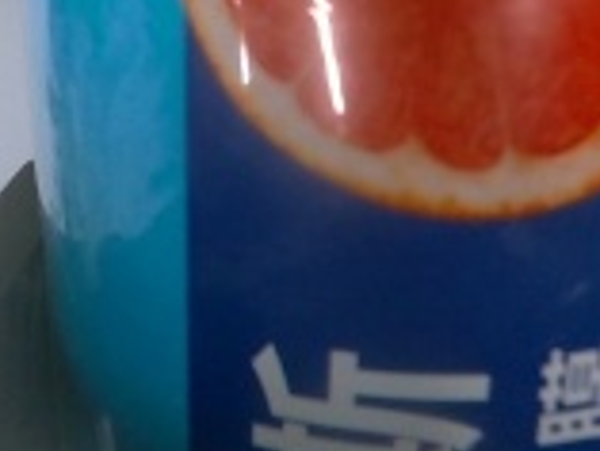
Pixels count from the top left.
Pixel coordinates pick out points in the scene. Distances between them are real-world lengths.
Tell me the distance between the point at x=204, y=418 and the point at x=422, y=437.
1.6 cm.
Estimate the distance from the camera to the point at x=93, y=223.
6.4 cm.
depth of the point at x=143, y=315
6.3 cm.
